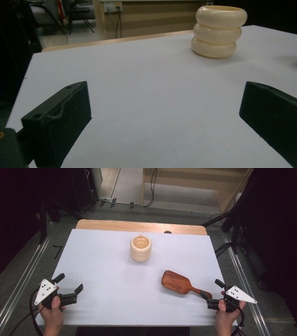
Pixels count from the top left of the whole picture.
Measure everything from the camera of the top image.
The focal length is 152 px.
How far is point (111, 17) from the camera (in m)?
1.466
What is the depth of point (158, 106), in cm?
20.2
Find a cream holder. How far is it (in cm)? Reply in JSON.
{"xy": [218, 31], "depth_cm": 30.8}
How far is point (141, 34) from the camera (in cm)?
165.1
